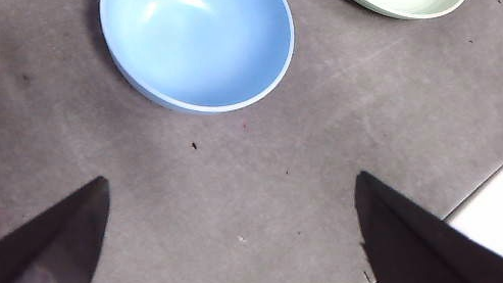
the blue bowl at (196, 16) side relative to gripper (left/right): Left
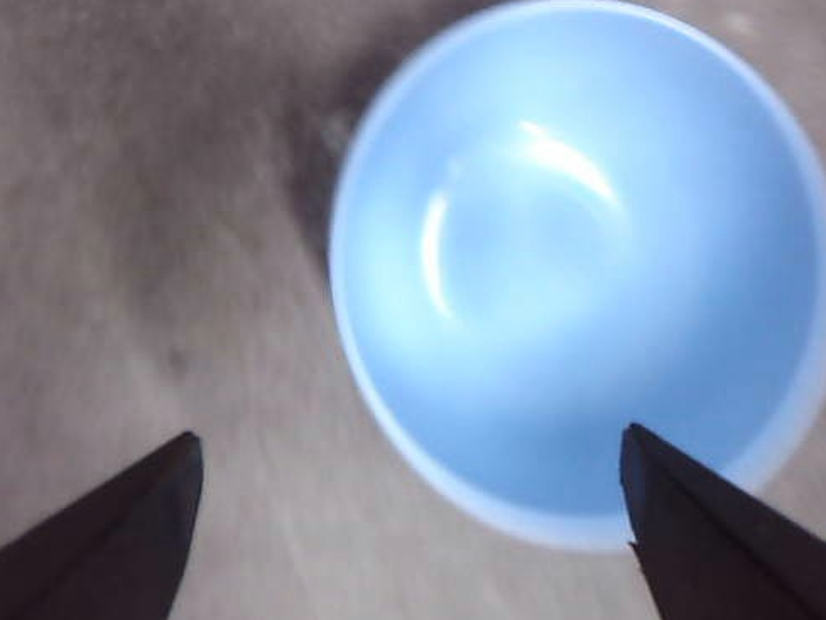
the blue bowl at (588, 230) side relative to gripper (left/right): Right
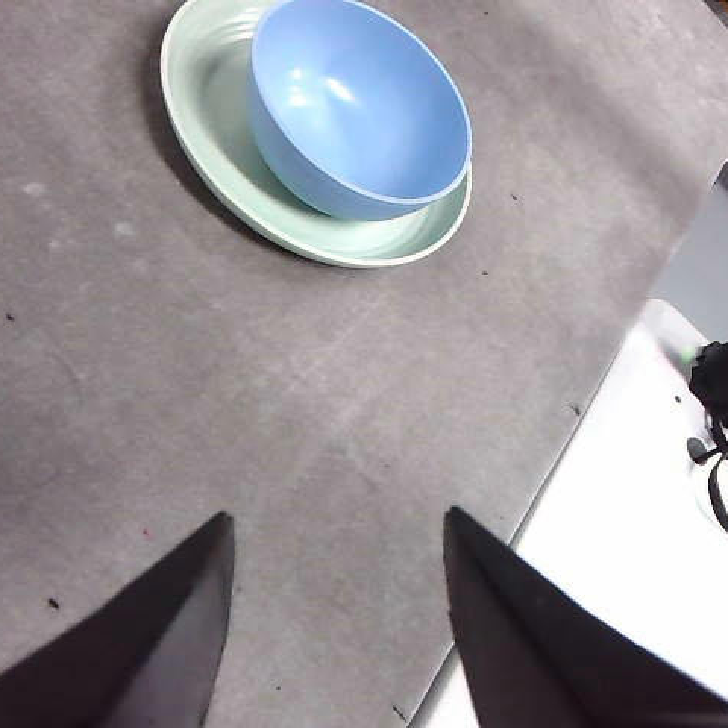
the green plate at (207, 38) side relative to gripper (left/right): Left
